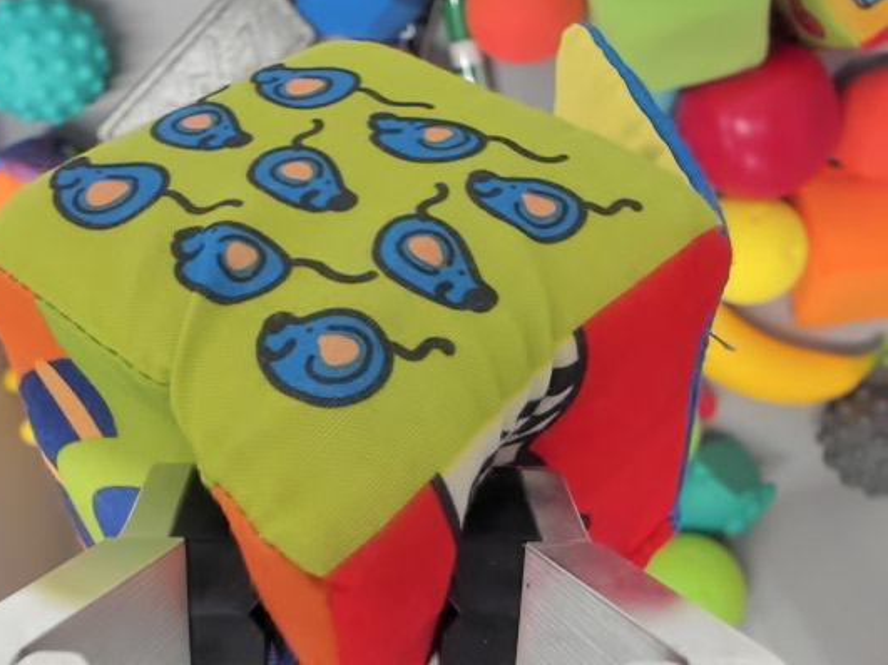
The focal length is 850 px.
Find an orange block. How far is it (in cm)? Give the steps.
Pixel: (842, 206)
Edge pixels: (840, 171), (840, 323)
Size in pixels = 323 - 171 = 152 px
Actual size ~ 9.0 cm
Depth = focal length * actual size / size in pixels = 850 * 9.0 / 152 = 50.3 cm
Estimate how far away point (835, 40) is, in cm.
41.7
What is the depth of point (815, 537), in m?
0.56
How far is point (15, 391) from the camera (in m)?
0.52
